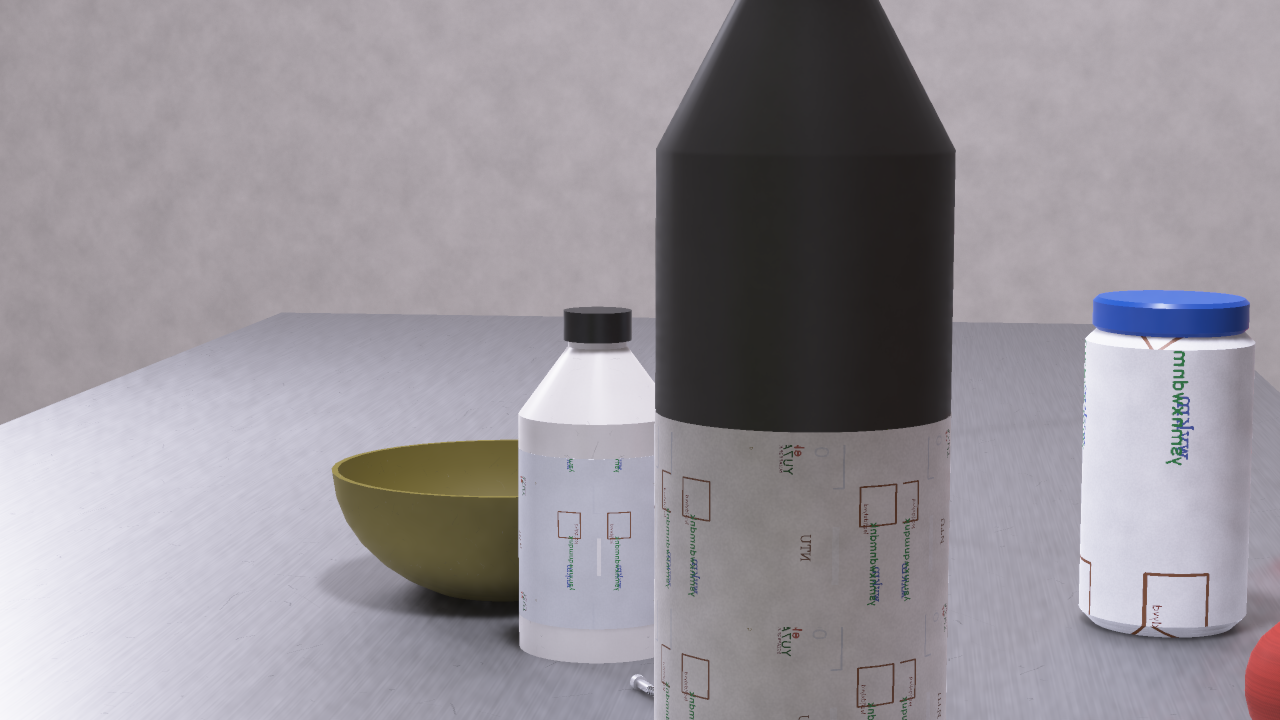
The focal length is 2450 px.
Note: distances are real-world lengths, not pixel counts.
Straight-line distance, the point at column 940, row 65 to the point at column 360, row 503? 94.5 inches
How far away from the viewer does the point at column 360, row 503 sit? 45.4 inches
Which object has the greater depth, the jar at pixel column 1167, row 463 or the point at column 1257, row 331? The point at column 1257, row 331
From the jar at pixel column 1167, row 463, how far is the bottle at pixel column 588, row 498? 10.3 inches
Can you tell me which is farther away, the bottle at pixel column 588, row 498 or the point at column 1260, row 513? The point at column 1260, row 513
